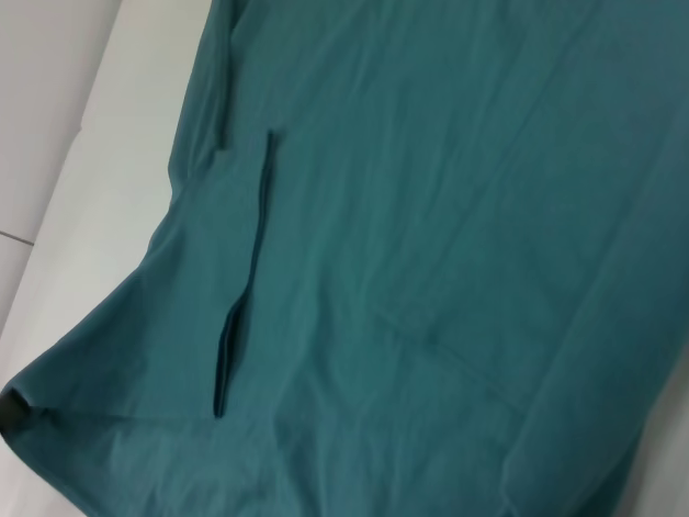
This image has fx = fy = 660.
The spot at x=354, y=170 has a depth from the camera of 14.0 inches.
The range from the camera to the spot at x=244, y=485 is 13.4 inches.
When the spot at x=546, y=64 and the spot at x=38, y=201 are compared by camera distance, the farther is the spot at x=38, y=201.
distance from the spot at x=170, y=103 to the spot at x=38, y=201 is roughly 13.7 inches
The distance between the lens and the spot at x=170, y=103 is 25.7 inches.
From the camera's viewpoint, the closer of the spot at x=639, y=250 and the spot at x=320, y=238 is the spot at x=639, y=250.
